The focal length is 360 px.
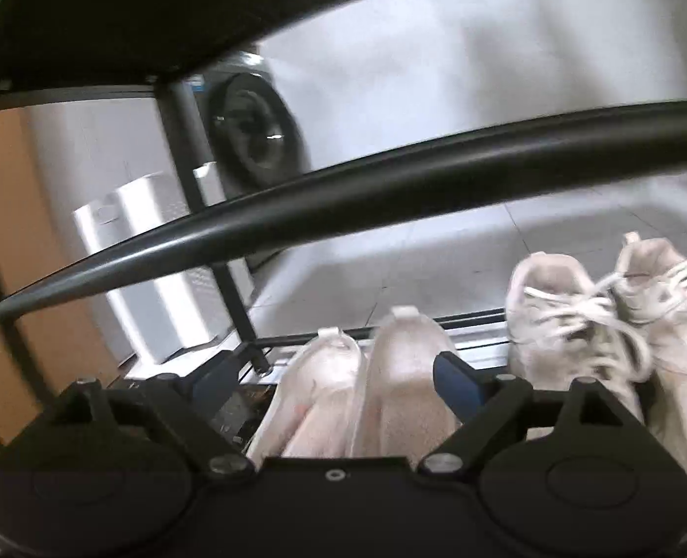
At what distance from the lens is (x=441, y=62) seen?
3.958 feet

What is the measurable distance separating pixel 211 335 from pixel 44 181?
1.561 feet

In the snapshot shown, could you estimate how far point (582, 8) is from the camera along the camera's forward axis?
91.0 centimetres

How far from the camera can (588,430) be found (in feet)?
0.19

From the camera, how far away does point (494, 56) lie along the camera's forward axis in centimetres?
113.0

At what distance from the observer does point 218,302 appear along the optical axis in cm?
71.8

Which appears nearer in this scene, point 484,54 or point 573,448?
point 573,448

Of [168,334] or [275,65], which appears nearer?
[168,334]

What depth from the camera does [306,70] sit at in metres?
1.37

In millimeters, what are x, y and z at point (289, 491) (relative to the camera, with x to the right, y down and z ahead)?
(-8, 34, 50)

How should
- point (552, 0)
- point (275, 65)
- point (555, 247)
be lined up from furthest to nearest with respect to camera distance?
point (275, 65) → point (552, 0) → point (555, 247)

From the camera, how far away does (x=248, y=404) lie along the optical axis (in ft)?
1.45

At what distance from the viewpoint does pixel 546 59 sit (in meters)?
1.06

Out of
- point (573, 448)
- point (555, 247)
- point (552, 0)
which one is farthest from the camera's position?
point (552, 0)

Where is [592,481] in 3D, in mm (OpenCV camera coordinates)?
(41, 34, 43)

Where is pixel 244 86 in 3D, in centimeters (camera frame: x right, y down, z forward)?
(-36.7, -71.9, 120.3)

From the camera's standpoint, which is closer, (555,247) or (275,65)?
(555,247)

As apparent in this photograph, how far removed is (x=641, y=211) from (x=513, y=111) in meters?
0.76

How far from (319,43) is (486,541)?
164.7 cm

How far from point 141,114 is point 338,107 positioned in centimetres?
83.4

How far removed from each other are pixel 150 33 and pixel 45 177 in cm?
49.4

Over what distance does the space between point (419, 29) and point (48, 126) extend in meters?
1.31

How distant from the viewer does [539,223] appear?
76.8 centimetres
